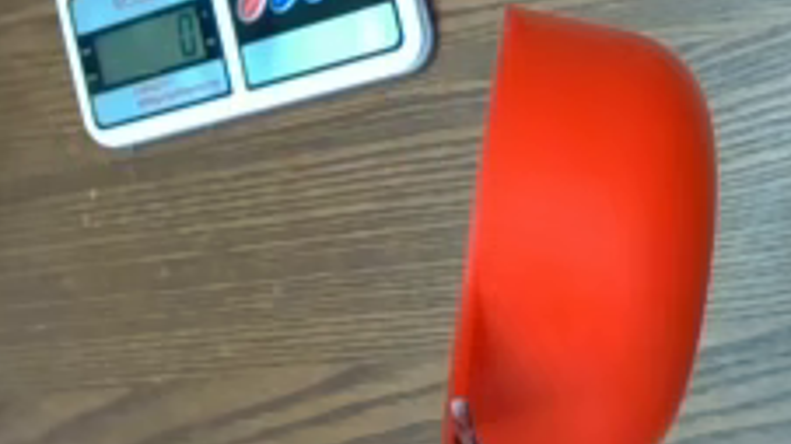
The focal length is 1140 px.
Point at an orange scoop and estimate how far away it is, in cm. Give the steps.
Pixel: (593, 201)
Opposite edges: (463, 306), (698, 340)
Apparent size = sqrt((698 - 463)^2 + (340 - 306)^2) = 237 px
Actual size ≈ 2.8 cm
Distance = focal length * actual size / apparent size = 1140 * 2.8 / 237 = 13.5 cm
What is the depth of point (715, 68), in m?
0.358
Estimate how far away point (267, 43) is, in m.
0.410
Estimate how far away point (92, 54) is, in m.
0.443
